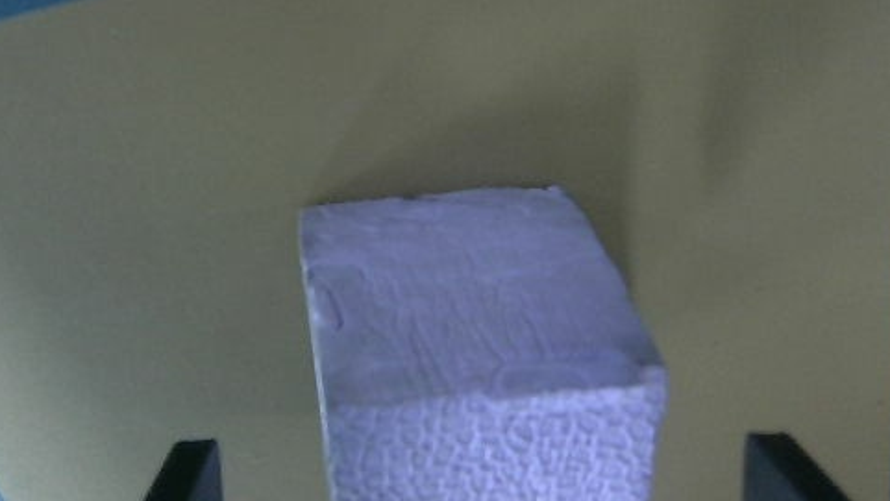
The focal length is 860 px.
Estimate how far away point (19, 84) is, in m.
0.166
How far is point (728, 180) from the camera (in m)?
0.197
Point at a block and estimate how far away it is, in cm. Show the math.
Pixel: (491, 376)
Edges: (323, 412), (665, 378)
Apparent span = √((665 − 323)² + (412 − 378)²) = 344 px
Actual span ≈ 5.3 cm
Distance = focal length × actual span / apparent span = 860 × 5.3 / 344 = 13.2 cm
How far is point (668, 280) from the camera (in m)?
0.207
